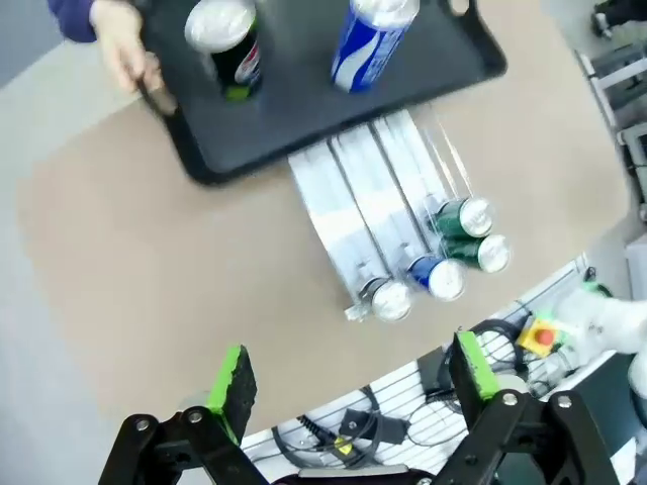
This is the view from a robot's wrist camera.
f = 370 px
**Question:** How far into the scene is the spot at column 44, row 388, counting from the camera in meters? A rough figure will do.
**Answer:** 1.3 m.

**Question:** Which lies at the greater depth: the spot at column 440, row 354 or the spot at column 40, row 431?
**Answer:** The spot at column 40, row 431.

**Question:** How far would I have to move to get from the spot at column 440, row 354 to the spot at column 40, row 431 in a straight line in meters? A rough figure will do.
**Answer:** 1.9 m.

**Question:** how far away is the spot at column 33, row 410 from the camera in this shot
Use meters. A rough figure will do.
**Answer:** 1.3 m.

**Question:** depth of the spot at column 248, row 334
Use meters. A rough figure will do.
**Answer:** 0.6 m.

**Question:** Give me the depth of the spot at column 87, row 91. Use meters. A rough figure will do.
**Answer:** 1.3 m.

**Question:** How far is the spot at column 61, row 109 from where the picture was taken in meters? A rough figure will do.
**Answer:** 1.3 m.

